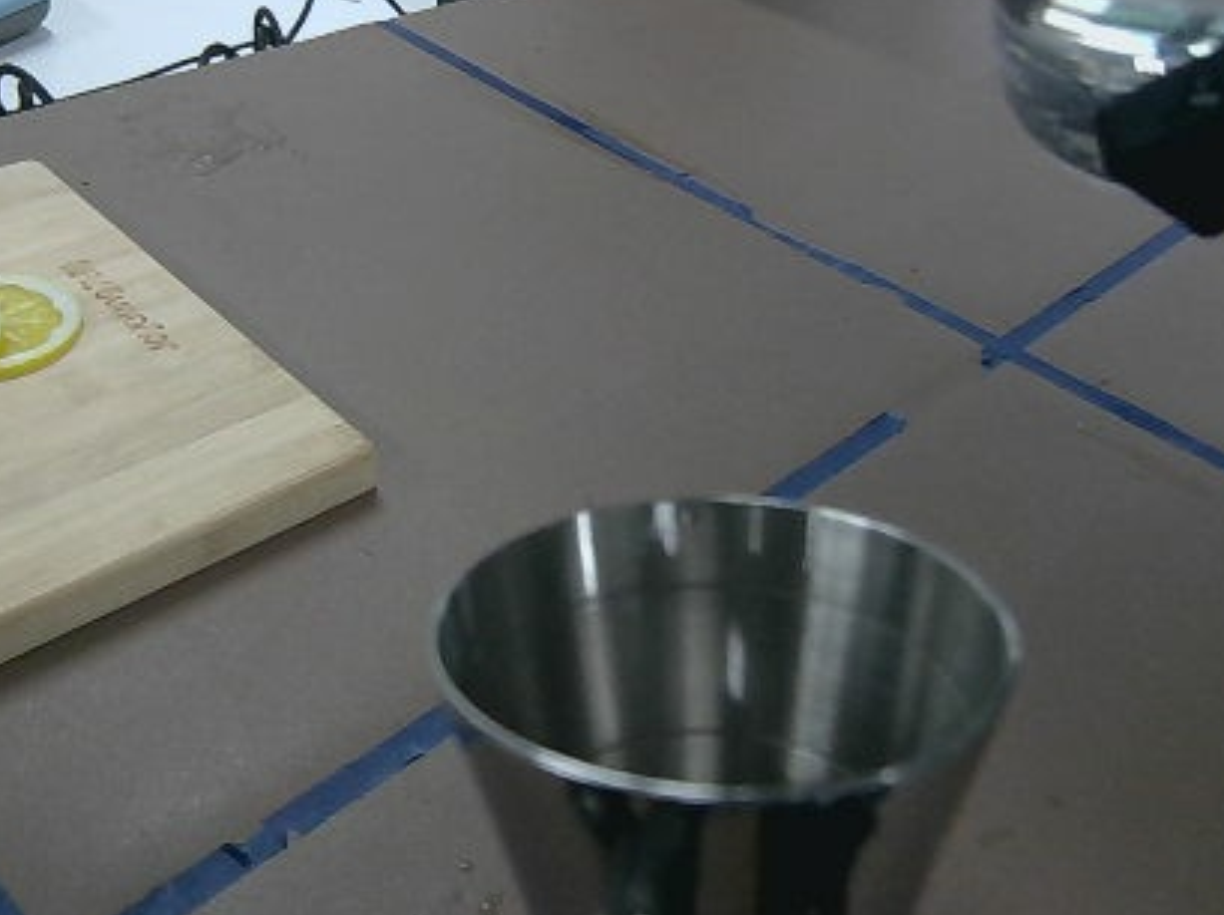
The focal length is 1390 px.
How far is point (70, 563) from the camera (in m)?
0.38
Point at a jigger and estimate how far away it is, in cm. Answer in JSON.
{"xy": [728, 701], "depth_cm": 14.6}
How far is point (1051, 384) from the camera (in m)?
0.53
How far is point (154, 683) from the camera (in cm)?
37.1
